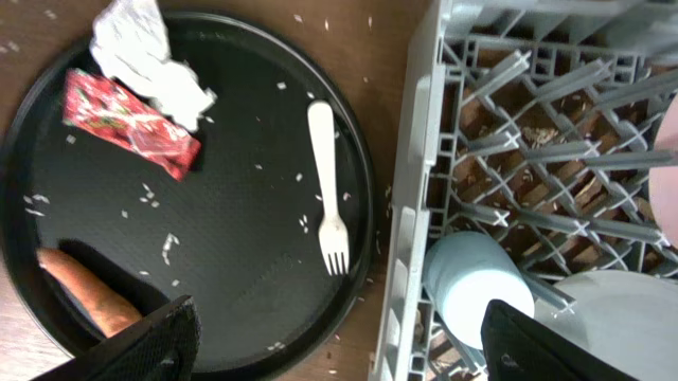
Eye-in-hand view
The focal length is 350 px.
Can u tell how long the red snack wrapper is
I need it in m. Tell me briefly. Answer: I'd put the red snack wrapper at 0.135 meters.
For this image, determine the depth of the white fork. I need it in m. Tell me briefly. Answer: Roughly 0.311 meters from the viewpoint.
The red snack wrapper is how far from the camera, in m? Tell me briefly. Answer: About 0.323 meters.
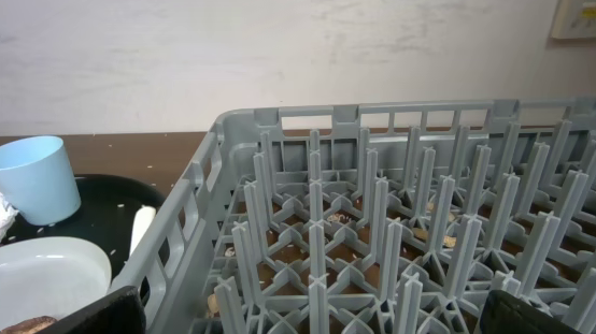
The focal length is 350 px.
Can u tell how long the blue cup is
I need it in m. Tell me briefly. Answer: I'd put the blue cup at 0.102 meters.
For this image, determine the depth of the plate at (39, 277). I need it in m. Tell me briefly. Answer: Roughly 0.322 meters from the viewpoint.
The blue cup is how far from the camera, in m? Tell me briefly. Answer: About 0.352 meters.
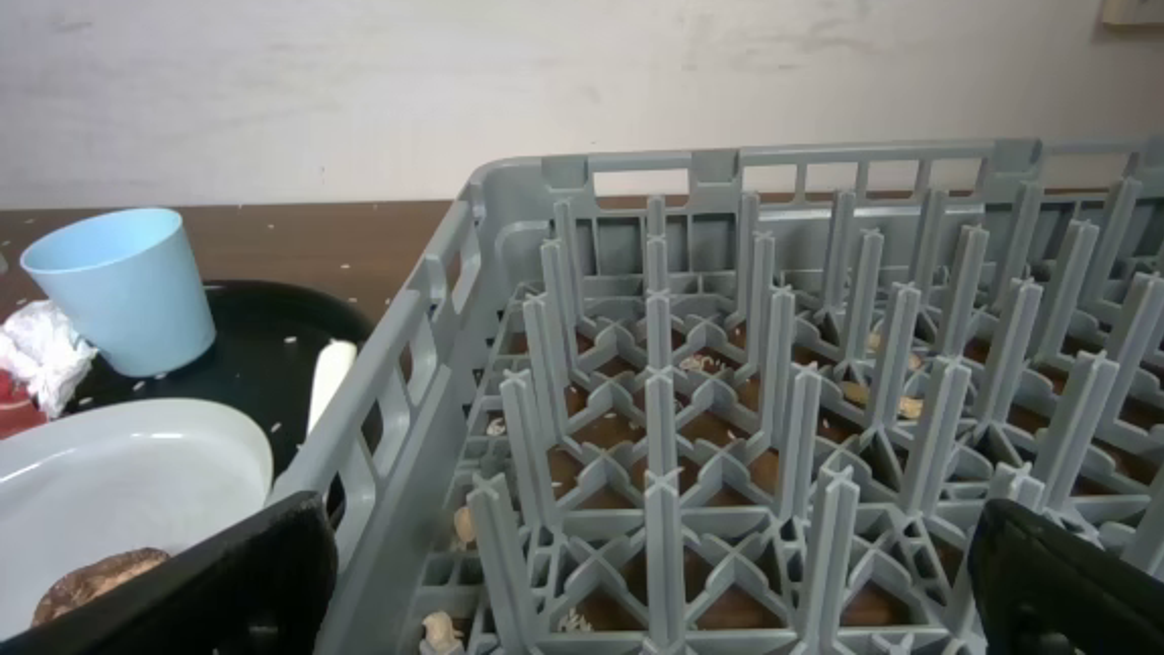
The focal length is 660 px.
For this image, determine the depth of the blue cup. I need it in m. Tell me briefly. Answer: Roughly 0.352 meters from the viewpoint.
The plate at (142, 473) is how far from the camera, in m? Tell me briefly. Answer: About 0.323 meters.
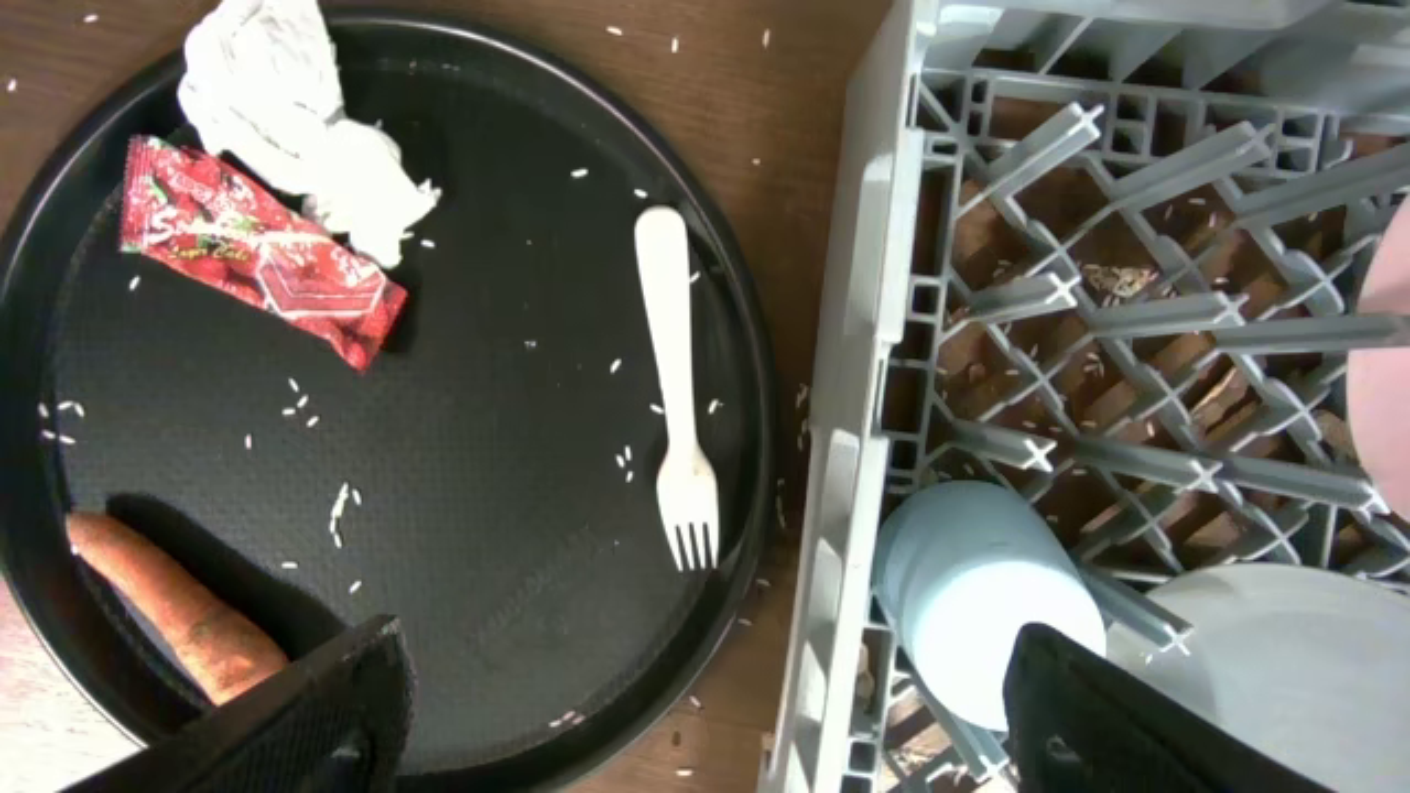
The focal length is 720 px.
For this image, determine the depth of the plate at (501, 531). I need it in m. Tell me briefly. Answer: Roughly 0.328 meters from the viewpoint.
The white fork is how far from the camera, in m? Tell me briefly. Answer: About 0.310 meters.
